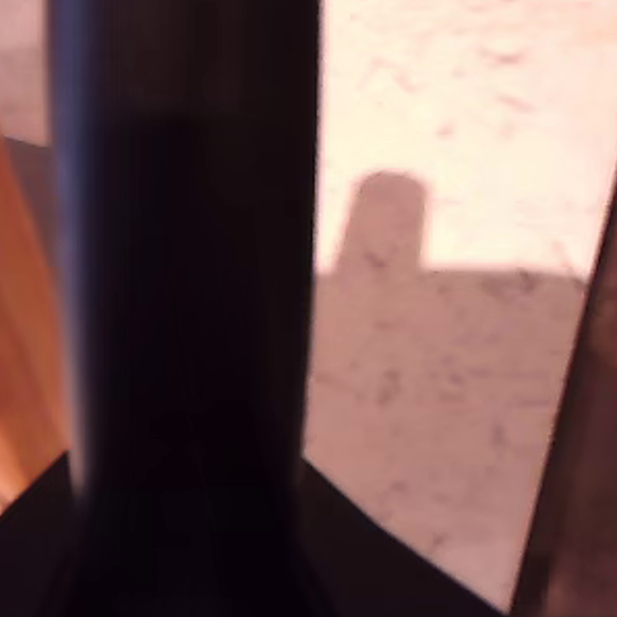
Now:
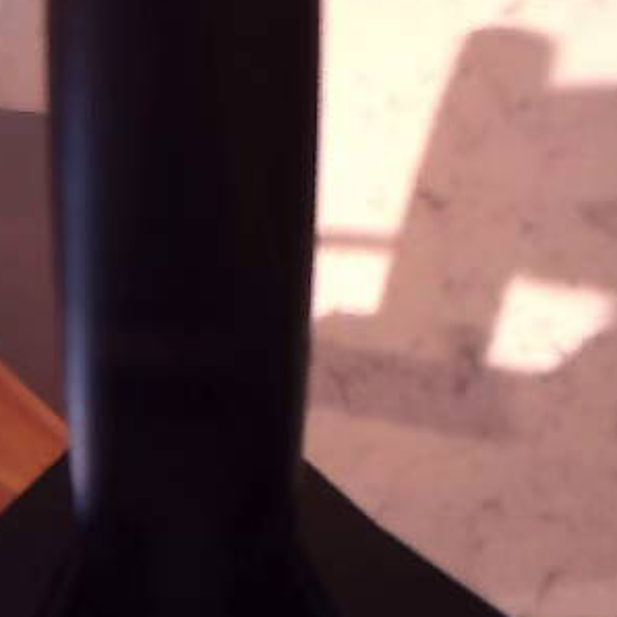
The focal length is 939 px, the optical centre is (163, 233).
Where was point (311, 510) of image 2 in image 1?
on the gripper
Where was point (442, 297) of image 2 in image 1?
[375, 332]
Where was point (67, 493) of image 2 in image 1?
on the gripper
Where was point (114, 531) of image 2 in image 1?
on the gripper
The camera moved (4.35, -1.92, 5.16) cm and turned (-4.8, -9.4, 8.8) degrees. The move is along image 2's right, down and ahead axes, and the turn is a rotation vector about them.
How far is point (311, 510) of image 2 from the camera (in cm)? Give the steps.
In image 1: it moves with the camera, so can't triangulate
Depth by eye ≈ 9.8 cm
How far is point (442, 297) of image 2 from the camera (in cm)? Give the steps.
In image 1: (375, 332)
Lens distortion: small
With the camera's turn undone = (375, 332) rotated by (4.8, 9.4, -8.8) degrees = (550, 209)
Shift in x = 550 - 442 = 108 px
Pixels from centre = 550 - 163 = 387 px
Depth = (focal length * move right - pixels from centre * move ahead) / shift = (939 * 4.35 - 387 * 5.16) / 108 = (4084.65 - 1996.92) / 108 = 2087.73 / 108 = 19.3 cm
